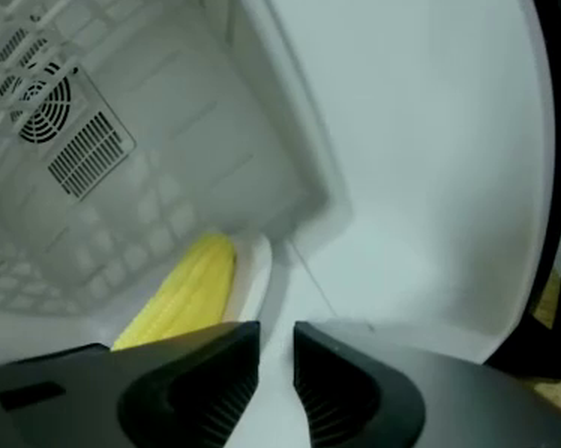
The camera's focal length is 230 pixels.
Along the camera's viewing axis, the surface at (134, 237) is 217 millimetres out.
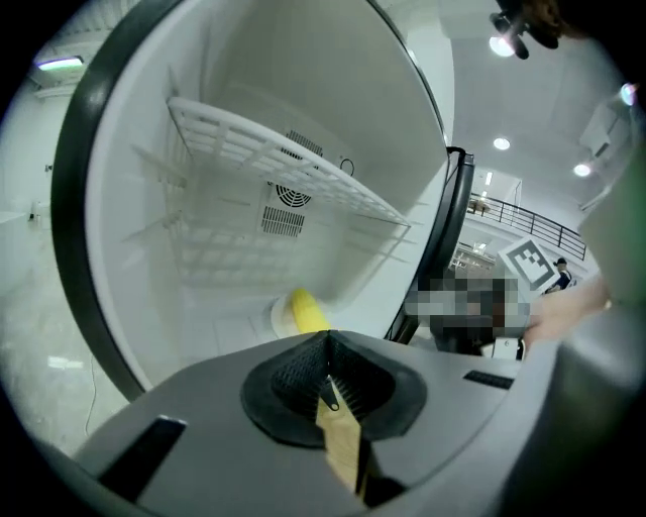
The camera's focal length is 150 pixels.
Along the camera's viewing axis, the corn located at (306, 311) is 272 millimetres out.
